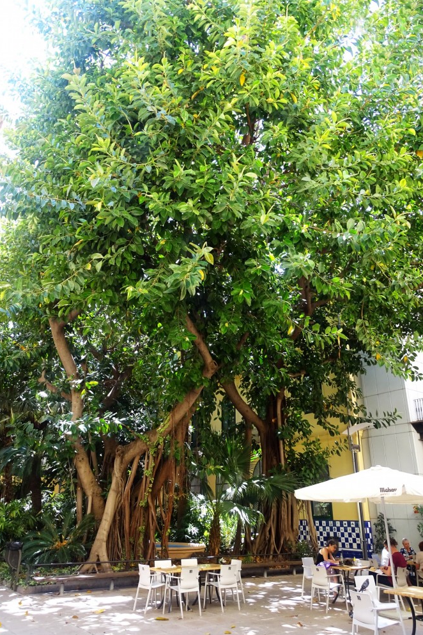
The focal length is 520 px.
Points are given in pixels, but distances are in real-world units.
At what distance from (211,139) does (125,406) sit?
8263mm

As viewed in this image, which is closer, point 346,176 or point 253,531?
point 346,176

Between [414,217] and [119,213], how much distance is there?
583 cm

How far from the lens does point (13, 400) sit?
13.1 metres

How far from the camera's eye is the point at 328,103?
8085 mm

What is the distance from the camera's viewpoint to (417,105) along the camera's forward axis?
29.0 feet

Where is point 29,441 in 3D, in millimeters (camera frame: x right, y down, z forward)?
(-3711, 2524, 10509)

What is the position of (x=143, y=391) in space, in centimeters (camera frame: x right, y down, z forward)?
(-169, 184, 1283)

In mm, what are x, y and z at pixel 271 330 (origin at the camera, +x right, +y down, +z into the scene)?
(1119, 243, 9555)

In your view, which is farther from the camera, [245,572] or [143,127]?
[245,572]

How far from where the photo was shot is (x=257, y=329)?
9.57 meters

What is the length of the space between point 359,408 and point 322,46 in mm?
8078

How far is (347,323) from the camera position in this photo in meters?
9.70

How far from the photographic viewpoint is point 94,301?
7.95m

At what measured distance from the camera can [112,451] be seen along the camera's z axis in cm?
1217

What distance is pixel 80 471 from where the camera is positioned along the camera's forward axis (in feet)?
35.4

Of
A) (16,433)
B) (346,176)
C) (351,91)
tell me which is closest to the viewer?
(346,176)

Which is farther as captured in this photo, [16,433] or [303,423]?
[303,423]

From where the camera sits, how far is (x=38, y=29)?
8498mm

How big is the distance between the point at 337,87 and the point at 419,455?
9046 millimetres

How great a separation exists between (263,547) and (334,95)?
9.90 metres

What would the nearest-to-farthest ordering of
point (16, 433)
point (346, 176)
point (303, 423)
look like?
1. point (346, 176)
2. point (16, 433)
3. point (303, 423)

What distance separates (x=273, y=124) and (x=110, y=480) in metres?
8.54
